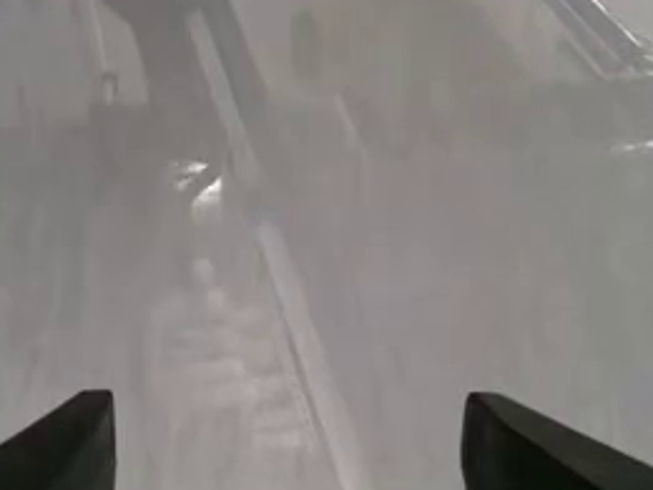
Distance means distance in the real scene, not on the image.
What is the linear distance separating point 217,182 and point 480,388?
115mm

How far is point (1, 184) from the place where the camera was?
10.85 inches

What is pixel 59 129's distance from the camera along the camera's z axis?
30.0cm

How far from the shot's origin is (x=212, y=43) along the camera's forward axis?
13.88 inches

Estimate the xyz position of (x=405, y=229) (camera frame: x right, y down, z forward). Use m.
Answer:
(0.025, -0.005, 0.284)

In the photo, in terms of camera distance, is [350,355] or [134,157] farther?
[134,157]

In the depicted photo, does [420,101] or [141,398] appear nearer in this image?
[141,398]

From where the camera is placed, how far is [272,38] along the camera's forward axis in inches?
14.18

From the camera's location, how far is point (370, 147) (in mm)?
313

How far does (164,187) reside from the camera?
0.932 feet

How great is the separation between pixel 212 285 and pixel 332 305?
0.038 meters

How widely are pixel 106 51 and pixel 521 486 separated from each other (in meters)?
0.294

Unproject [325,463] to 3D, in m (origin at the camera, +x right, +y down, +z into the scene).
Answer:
(-0.001, 0.058, 0.215)

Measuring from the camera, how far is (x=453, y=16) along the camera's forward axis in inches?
15.30

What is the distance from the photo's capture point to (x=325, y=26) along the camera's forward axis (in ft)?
1.218

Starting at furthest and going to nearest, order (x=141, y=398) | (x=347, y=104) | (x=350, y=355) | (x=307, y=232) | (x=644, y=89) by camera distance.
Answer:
(x=644, y=89), (x=347, y=104), (x=307, y=232), (x=350, y=355), (x=141, y=398)

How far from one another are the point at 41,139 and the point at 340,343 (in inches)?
5.48

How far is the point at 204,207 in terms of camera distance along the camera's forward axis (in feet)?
0.919

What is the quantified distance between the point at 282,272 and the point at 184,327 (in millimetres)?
39

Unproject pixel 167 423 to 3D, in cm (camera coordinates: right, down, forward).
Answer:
(-4.4, 4.9, 21.7)

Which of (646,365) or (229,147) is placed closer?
(646,365)

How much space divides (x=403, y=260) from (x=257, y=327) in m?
0.057

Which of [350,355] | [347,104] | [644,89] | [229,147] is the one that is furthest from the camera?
[644,89]
